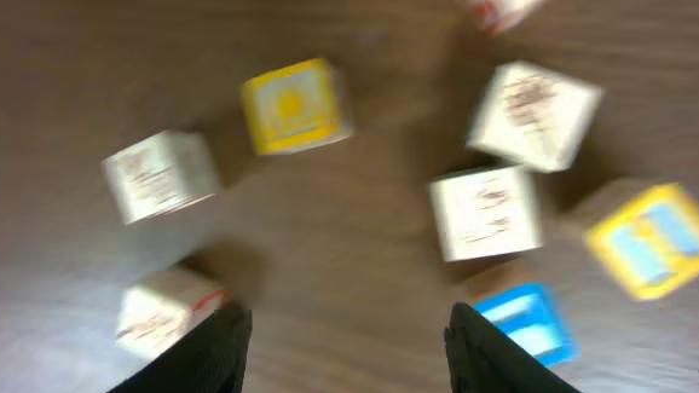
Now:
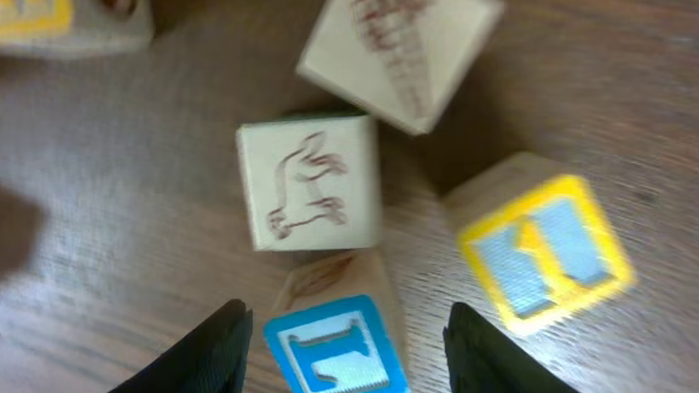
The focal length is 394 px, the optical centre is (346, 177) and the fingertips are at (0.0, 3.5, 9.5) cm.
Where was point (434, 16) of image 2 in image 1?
[560, 102]
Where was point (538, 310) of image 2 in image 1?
[666, 279]
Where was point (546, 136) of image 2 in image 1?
[639, 164]
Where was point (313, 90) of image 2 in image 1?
[468, 152]
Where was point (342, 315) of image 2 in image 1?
[521, 297]
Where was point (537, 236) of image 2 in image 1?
[649, 227]
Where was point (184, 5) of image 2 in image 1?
[372, 113]
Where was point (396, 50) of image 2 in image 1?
[533, 124]
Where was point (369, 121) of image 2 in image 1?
[525, 167]
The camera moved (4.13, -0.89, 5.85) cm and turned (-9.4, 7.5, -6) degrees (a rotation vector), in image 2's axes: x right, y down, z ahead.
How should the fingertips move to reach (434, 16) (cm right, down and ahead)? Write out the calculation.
In image 1: (560, 102)
Lens distortion: small
Corrected for the turn = (560, 102) rotated by (9.4, -7.5, 6) degrees = (514, 59)
Shift in x = 514 − 434 = 80 px
Pixels from centre = 514 − 346 = 168 px
Depth = (focal length × move right − pixels from centre × move ahead) ÷ shift = (394 × 4.13 − 168 × 5.85) ÷ 80 = (1627.22 − 982.8) ÷ 80 = 644.42 ÷ 80 = 8.1 cm
Right of the camera = (x − centre x) × depth ÷ focal length = (434 − 346) × 8.1 ÷ 394 = 1.8 cm
Down from the camera = (y − centre y) × depth ÷ focal length = (16 − 177) × 8.1 ÷ 394 = -3.3 cm
From the fingertips = (right, down, depth) − fingertips = (1.8, -3.3, 8.1) − (0.0, 3.5, 9.5) = (1.8, -6.8, -1.4) cm
Between the fingers? no
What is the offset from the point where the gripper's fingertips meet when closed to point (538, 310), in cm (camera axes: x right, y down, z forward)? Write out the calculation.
In image 1: (666, 279)
Lens distortion: small
Corrected for the turn = (666, 279) rotated by (9.4, -7.5, 6) degrees = (573, 233)
Shift in y = 233 − 310 = -77 px
Pixels from centre = 233 − 177 = 56 px
Depth = (focal length × move down − pixels from centre × move ahead) ÷ shift = (394 × (-0.89) − 56 × 5.85) ÷ (-77) = (-350.66 − 327.6) ÷ (-77) = -678.26 ÷ (-77) = 8.8 cm
Right of the camera = (x − centre x) × depth ÷ focal length = (538 − 346) × 8.8 ÷ 394 = 4.3 cm
Down from the camera = (y − centre y) × depth ÷ focal length = (310 − 177) × 8.8 ÷ 394 = 3.0 cm
From the fingertips = (right, down, depth) − fingertips = (4.3, 3.0, 8.8) − (0.0, 3.5, 9.5) = (4.3, -0.5, -0.7) cm
Between the fingers? maybe
